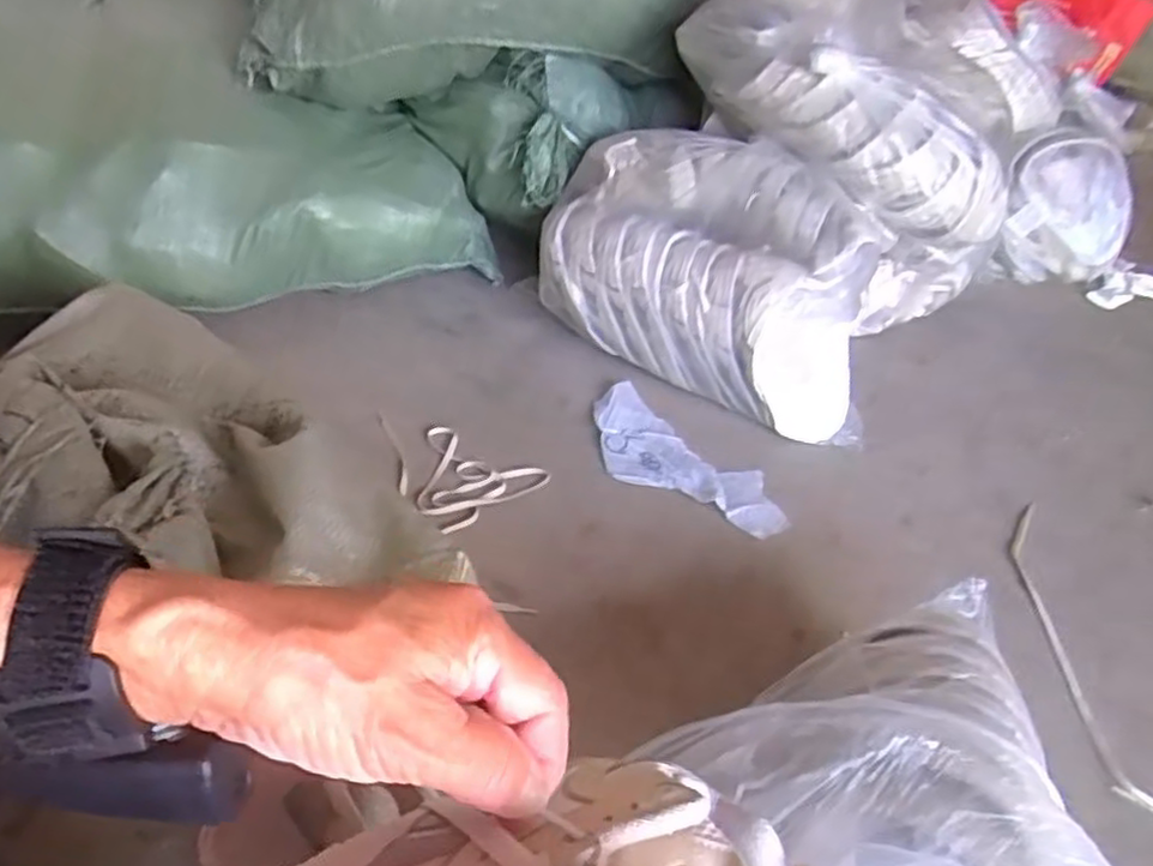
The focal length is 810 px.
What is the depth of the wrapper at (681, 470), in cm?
98.9
